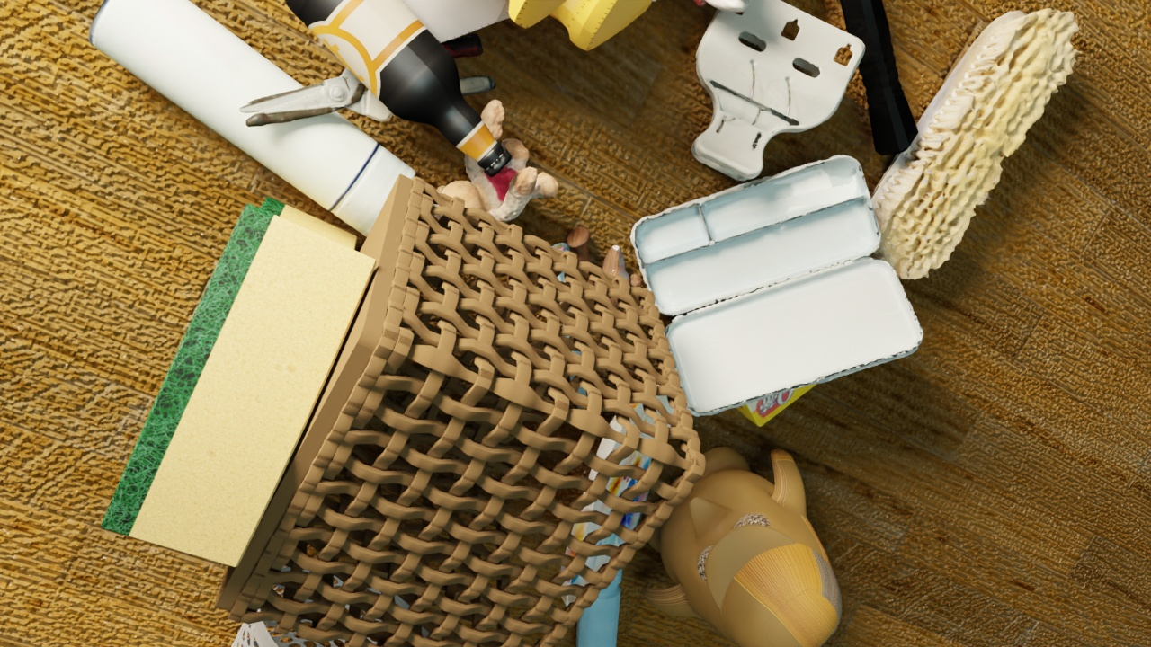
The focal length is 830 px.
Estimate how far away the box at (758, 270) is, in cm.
70.6
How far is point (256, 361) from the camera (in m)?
0.521
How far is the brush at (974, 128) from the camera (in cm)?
75.9
